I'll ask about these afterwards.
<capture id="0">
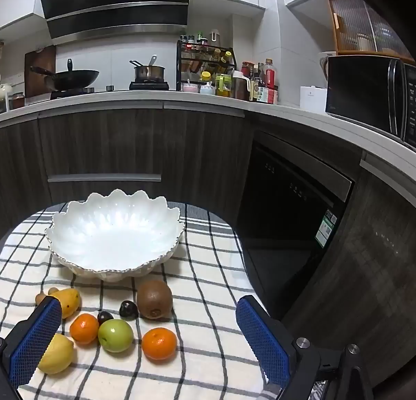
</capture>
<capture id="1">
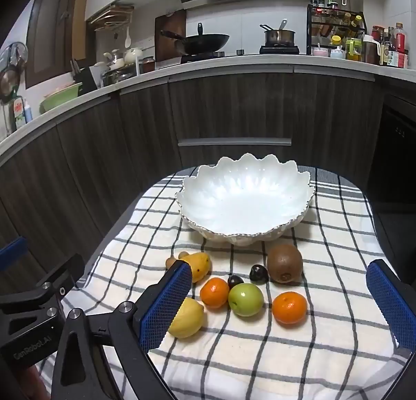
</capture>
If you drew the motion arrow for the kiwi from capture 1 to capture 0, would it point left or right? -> Left
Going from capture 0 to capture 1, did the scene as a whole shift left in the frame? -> No
